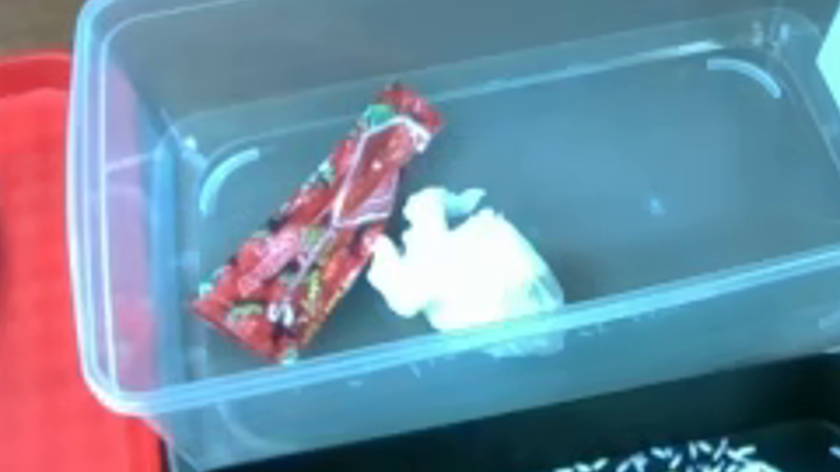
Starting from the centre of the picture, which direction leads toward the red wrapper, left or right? Left
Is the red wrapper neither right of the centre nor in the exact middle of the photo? Yes
